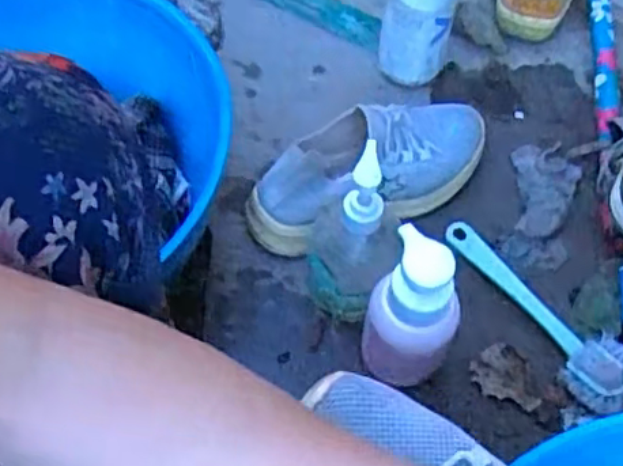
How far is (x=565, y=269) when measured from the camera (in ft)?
2.275

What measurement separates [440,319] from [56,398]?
0.328 meters

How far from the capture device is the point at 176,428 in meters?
0.277

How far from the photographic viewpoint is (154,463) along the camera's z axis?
0.907ft

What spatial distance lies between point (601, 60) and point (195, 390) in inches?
25.31

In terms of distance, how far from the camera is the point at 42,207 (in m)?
0.313

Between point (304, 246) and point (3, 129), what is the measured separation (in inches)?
14.99

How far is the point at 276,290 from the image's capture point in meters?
0.678

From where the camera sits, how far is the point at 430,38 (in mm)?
739

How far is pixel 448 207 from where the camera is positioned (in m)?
0.714

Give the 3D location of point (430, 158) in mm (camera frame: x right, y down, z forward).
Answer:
(106, -64, 696)

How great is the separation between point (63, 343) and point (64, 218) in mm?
62

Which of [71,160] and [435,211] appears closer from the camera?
[71,160]

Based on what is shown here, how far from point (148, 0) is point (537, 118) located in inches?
15.66

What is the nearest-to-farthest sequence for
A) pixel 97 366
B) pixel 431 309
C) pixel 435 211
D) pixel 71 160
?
pixel 97 366, pixel 71 160, pixel 431 309, pixel 435 211

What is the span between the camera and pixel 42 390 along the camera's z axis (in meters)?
0.264

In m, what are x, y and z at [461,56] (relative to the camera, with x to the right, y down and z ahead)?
(0.158, -0.183, 0.835)

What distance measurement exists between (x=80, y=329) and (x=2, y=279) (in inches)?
1.27

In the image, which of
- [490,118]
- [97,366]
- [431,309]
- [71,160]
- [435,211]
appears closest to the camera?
[97,366]

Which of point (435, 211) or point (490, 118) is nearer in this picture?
point (435, 211)

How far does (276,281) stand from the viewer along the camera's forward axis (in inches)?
26.71

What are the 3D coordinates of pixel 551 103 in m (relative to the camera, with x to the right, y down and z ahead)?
(0.249, -0.132, 0.817)

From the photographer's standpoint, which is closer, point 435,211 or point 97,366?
point 97,366
